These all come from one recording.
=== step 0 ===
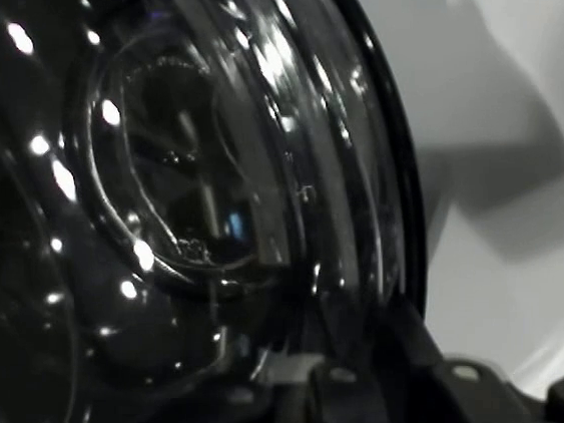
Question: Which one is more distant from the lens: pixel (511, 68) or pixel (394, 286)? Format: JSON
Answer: {"result": "pixel (511, 68)"}

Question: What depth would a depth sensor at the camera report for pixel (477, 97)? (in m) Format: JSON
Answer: {"result_m": 0.251}

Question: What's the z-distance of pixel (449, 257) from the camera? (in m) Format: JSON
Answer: {"result_m": 0.273}

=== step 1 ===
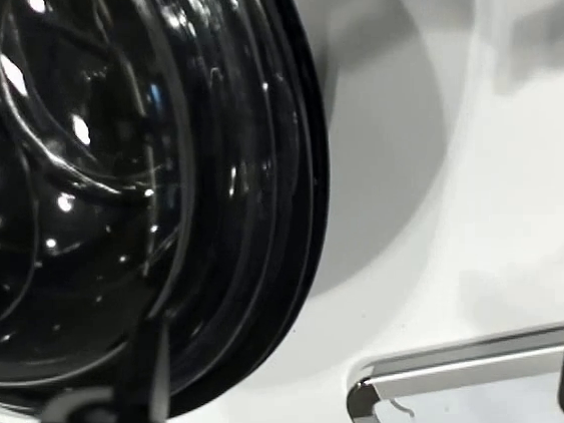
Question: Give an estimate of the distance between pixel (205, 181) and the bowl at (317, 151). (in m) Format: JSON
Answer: {"result_m": 0.039}

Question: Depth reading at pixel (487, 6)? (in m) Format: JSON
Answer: {"result_m": 0.277}

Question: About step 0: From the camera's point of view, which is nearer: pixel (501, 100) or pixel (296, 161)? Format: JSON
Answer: {"result": "pixel (296, 161)"}

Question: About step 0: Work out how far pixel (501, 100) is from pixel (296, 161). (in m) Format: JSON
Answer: {"result_m": 0.095}

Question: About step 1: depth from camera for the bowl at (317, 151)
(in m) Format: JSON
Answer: {"result_m": 0.242}

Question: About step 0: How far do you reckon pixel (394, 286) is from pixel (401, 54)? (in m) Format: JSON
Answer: {"result_m": 0.101}

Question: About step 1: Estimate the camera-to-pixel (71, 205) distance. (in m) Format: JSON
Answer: {"result_m": 0.312}

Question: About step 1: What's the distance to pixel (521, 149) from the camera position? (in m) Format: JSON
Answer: {"result_m": 0.297}

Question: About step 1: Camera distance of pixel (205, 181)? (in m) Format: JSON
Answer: {"result_m": 0.249}

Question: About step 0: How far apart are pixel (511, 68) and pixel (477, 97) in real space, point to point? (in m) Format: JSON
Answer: {"result_m": 0.014}

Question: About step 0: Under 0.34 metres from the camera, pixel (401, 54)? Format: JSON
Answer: {"result": true}

